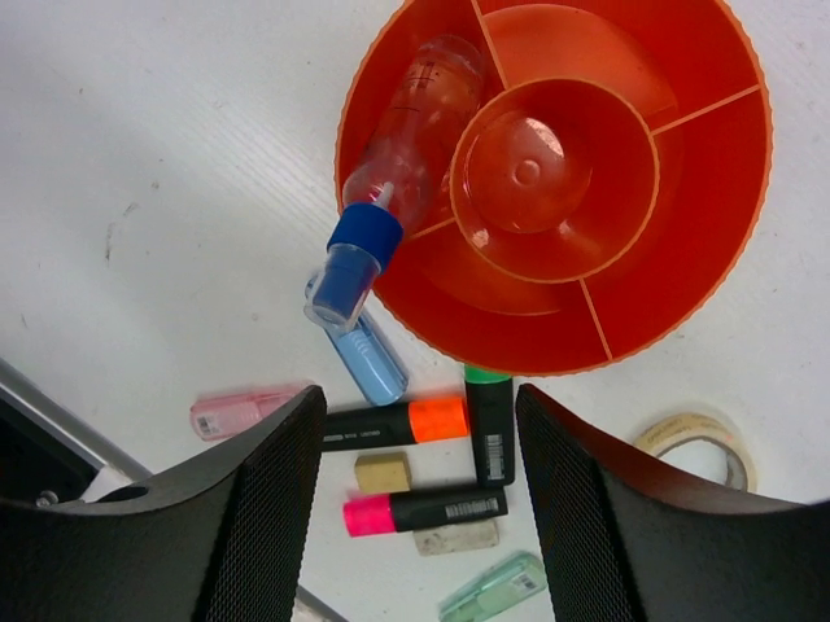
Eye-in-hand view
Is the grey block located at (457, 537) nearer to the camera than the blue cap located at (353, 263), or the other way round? the blue cap
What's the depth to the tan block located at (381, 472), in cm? 31.8cm
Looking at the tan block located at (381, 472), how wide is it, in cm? 3.5cm
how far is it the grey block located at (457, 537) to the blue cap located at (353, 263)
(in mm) 234mm
